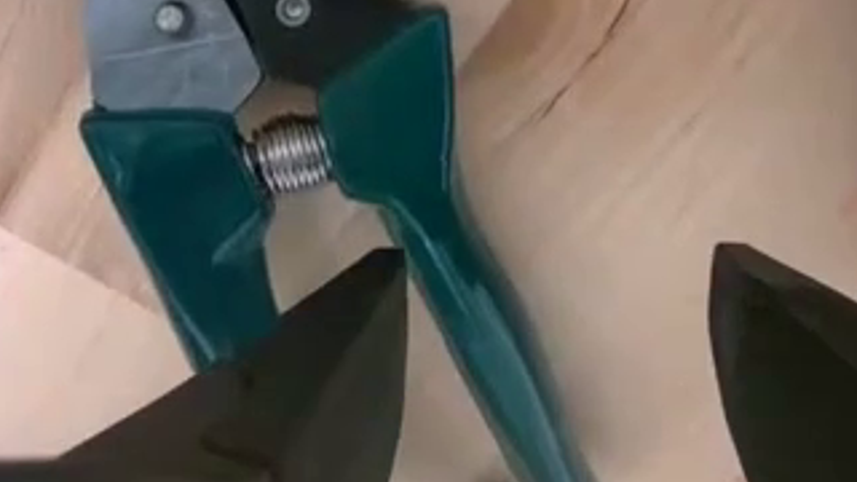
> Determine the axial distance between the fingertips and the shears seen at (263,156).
The fingertips would draw level with the shears seen at (263,156) after a forward move of 1.1 centimetres.
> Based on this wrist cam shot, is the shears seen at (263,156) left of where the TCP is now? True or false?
True.
